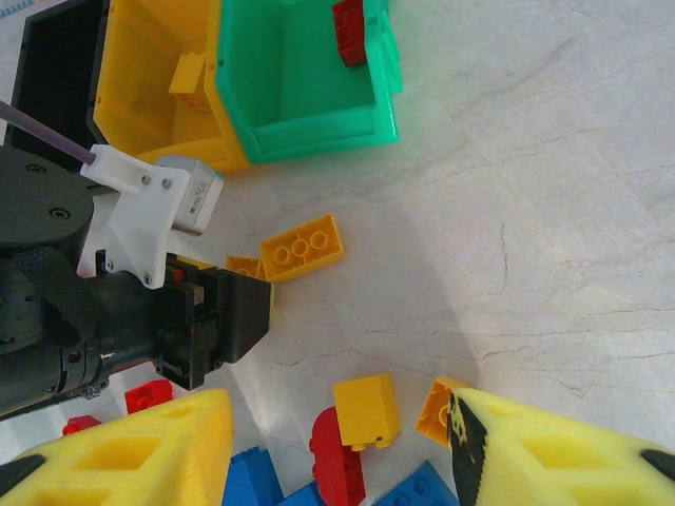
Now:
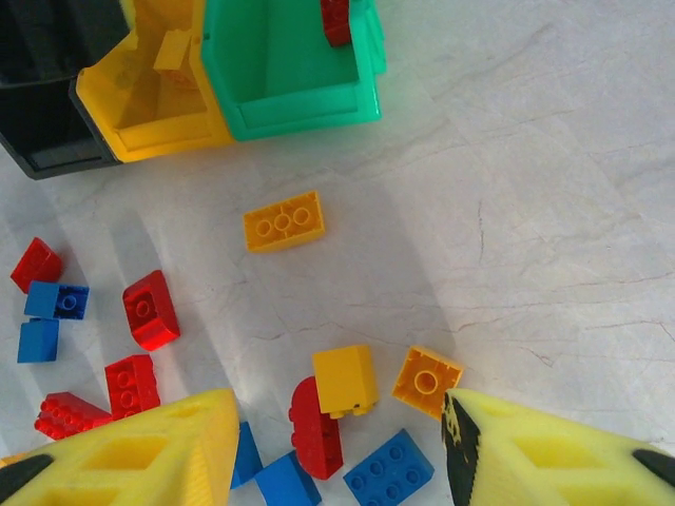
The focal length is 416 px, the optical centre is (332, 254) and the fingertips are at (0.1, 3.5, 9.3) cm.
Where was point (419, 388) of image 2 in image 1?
[443, 422]
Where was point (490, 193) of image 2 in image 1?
[514, 215]
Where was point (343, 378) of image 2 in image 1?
[364, 408]
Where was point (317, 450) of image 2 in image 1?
[339, 482]
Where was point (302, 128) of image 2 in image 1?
[318, 150]
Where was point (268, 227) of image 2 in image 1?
[286, 253]
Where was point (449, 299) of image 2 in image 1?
[473, 326]
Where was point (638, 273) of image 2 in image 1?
[674, 300]
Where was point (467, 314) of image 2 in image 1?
[492, 342]
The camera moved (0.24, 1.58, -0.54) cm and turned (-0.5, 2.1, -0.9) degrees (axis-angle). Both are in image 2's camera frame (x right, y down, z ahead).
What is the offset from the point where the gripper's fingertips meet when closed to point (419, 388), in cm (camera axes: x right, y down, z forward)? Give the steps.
Same point in image 1: (443, 422)
Lens distortion: small
With the camera's turn undone = (443, 422) rotated by (0.5, -2.1, 0.9) degrees = (424, 418)
Disparity in y = 418 - 388 = 30 px
Pixels from centre = 418 - 254 = 164 px
Depth = (focal length × move down - pixels from centre × move ahead) / disparity = (416 × 1.58 - 164 × (-0.54)) / 30 = (657.28 - (-88.56)) / 30 = 745.84 / 30 = 24.9 cm
Right of the camera = (x - centre x) × depth / focal length = (419 - 332) × 24.9 / 416 = 5.2 cm
Down from the camera = (y - centre y) × depth / focal length = (388 - 254) × 24.9 / 416 = 8.0 cm
From the fingertips = (right, down, depth) - fingertips = (5.2, 8.0, 24.9) - (0.1, 3.5, 9.3) = (5.1, 4.5, 15.6) cm
Between the fingers? no
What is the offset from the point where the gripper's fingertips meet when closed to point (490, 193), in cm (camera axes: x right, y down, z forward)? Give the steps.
Same point in image 1: (514, 215)
Lens distortion: small
With the camera's turn undone = (514, 215) rotated by (0.5, -2.1, 0.9) degrees = (497, 215)
Disparity in y = 215 - 193 = 22 px
Pixels from centre = 215 - 254 = -39 px
Depth = (focal length × move down - pixels from centre × move ahead) / disparity = (416 × 1.58 - (-39) × (-0.54)) / 22 = (657.28 - 21.06) / 22 = 636.22 / 22 = 28.9 cm
Right of the camera = (x - centre x) × depth / focal length = (490 - 332) × 28.9 / 416 = 11.0 cm
Down from the camera = (y - centre y) × depth / focal length = (193 - 254) × 28.9 / 416 = -4.2 cm
From the fingertips = (right, down, depth) - fingertips = (11.0, -4.2, 28.9) - (0.1, 3.5, 9.3) = (10.9, -7.7, 19.6) cm
Between the fingers? no
